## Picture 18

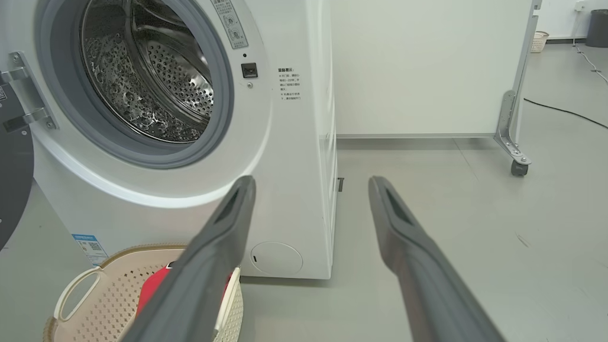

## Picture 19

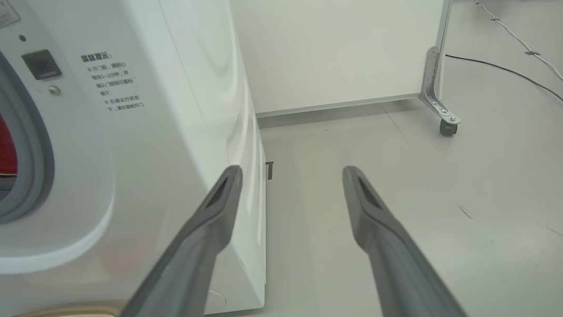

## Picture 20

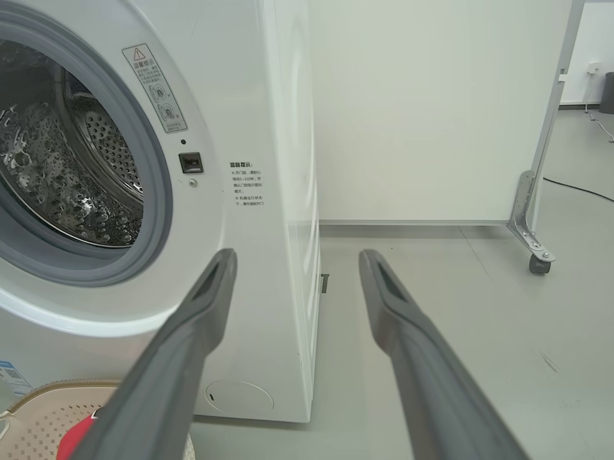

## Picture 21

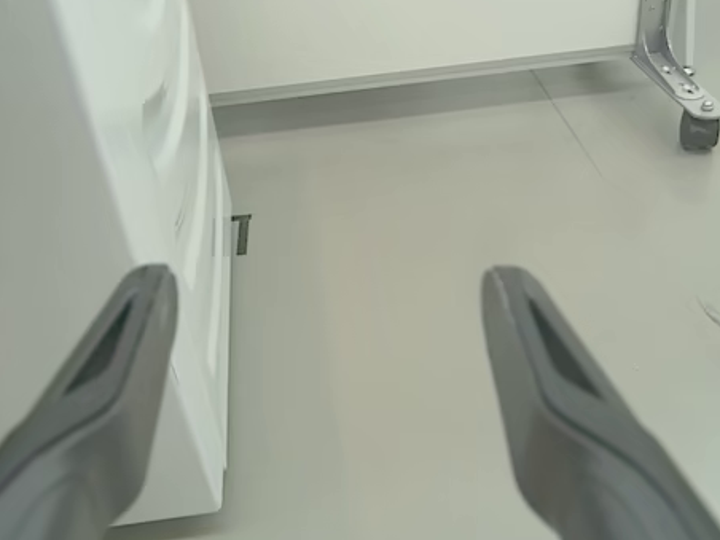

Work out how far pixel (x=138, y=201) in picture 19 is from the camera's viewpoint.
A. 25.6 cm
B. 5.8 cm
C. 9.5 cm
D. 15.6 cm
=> A. 25.6 cm
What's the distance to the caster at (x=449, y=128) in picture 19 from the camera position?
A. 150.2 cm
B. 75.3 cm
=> B. 75.3 cm
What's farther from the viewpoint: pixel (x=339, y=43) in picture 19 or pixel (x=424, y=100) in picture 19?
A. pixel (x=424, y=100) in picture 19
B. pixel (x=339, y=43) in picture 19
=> A. pixel (x=424, y=100) in picture 19
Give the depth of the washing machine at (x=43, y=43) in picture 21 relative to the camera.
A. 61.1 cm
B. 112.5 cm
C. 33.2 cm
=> C. 33.2 cm
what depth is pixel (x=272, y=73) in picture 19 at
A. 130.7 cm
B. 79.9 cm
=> B. 79.9 cm
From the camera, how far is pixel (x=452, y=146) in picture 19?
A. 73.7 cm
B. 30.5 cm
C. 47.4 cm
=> A. 73.7 cm
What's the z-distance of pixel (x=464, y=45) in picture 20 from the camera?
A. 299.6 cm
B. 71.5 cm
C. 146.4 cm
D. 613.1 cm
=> B. 71.5 cm
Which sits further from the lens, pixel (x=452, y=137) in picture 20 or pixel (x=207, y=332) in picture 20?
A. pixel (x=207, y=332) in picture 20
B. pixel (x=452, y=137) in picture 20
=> B. pixel (x=452, y=137) in picture 20
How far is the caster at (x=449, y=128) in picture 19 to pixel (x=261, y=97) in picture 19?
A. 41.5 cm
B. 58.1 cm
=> B. 58.1 cm
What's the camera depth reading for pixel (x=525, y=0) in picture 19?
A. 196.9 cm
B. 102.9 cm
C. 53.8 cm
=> A. 196.9 cm
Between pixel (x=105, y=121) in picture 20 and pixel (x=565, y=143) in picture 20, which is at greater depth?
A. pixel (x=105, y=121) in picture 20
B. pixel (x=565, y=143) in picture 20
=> B. pixel (x=565, y=143) in picture 20
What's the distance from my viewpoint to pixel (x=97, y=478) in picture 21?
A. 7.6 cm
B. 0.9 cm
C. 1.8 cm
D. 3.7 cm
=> A. 7.6 cm
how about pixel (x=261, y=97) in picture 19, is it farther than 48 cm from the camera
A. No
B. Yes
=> B. Yes
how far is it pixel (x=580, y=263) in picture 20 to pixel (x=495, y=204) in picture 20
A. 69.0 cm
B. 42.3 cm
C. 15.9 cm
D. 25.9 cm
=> D. 25.9 cm
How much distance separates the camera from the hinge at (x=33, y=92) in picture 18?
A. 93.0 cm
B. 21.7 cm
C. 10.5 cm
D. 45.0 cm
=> D. 45.0 cm
